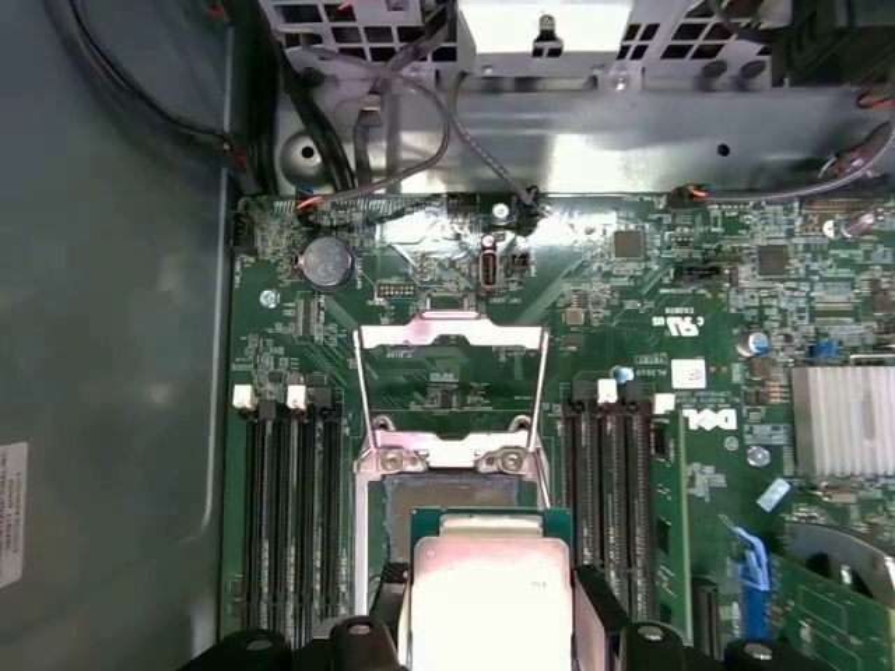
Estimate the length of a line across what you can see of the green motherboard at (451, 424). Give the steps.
Actual span: about 22.7 cm
Opposite edges: (227, 419), (799, 433)
Span in pixels = sqrt((799 - 227)^2 + (433 - 419)^2) = 572 px
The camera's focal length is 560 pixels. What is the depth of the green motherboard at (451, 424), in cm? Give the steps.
Distance from the camera = focal length * actual span / span in pixels = 560 * 22.7 / 572 = 22.2 cm
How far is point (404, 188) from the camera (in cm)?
24.5
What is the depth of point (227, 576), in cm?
21.4
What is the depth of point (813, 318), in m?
0.22
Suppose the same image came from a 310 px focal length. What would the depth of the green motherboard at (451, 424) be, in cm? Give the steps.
Distance from the camera = focal length * actual span / span in pixels = 310 * 22.7 / 572 = 12.3 cm
